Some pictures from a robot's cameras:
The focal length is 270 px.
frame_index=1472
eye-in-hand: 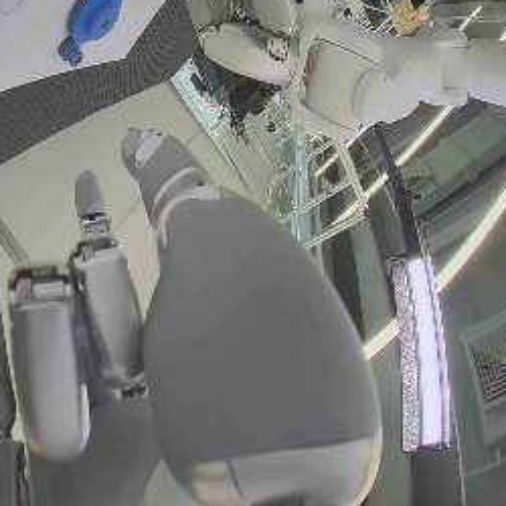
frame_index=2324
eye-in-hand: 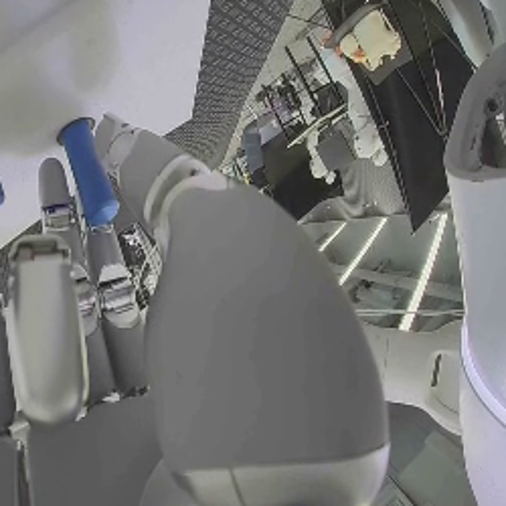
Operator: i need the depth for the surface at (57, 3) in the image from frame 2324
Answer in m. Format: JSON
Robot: {"result_m": 0.052}
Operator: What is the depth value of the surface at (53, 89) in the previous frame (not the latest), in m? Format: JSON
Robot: {"result_m": 0.247}
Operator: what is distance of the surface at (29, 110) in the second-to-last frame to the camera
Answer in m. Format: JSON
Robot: {"result_m": 0.227}
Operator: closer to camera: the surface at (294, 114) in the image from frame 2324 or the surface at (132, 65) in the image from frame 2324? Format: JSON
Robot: {"result": "surface at (132, 65) in the image from frame 2324"}
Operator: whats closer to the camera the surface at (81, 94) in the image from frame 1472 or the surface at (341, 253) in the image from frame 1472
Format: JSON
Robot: {"result": "surface at (81, 94) in the image from frame 1472"}
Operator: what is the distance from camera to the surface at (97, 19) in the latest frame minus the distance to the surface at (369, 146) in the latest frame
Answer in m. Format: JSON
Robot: {"result_m": -2.226}
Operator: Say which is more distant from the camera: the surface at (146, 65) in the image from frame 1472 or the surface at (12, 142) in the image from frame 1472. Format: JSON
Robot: {"result": "surface at (146, 65) in the image from frame 1472"}
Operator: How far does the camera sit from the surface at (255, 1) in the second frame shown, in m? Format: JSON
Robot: {"result_m": 0.134}
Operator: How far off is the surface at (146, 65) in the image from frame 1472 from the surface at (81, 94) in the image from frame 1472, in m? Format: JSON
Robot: {"result_m": 0.193}
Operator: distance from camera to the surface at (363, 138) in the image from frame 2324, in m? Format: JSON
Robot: {"result_m": 2.274}
